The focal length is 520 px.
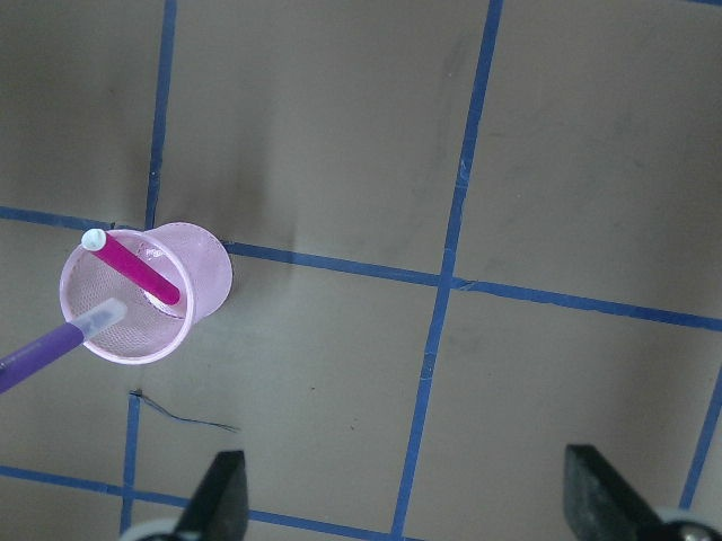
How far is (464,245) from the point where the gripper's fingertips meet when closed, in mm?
281

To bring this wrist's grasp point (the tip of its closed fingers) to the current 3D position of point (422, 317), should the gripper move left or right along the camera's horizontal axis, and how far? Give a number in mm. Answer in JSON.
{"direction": "right", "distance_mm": 37}

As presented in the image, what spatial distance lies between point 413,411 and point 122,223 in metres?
0.290

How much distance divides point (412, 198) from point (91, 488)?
15.38 inches

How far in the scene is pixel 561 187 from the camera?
1.342ft

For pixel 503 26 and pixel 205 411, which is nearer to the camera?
pixel 503 26

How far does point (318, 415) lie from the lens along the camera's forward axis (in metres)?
0.453

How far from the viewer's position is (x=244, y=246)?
1.416ft

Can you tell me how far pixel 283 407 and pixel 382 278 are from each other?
14.2 cm

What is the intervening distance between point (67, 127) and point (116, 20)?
94 mm

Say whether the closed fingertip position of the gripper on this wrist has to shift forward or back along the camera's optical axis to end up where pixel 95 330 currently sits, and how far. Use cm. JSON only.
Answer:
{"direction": "forward", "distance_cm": 20.0}

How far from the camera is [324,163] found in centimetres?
41.7

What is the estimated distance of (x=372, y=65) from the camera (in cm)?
40.2

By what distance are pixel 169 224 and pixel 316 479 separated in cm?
25.3

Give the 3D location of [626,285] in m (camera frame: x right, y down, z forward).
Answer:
(0.210, 0.012, 0.419)

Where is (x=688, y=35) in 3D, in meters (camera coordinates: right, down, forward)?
(0.241, -0.174, 0.385)

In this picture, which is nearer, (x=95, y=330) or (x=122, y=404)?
(x=95, y=330)

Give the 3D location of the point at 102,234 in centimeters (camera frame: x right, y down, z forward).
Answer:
(-16.0, -2.2, 32.1)

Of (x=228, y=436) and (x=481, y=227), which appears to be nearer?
(x=481, y=227)

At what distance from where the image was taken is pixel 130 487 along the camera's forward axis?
0.476 meters

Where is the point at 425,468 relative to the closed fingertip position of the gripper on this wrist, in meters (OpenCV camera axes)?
(0.042, 0.114, 0.296)

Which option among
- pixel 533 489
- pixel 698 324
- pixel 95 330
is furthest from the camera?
pixel 533 489

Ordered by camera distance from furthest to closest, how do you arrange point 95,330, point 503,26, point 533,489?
point 533,489, point 503,26, point 95,330

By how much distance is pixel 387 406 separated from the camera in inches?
17.64

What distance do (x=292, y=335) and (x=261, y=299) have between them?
4.0cm

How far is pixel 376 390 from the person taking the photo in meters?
0.446

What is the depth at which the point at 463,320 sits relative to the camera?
43.2cm
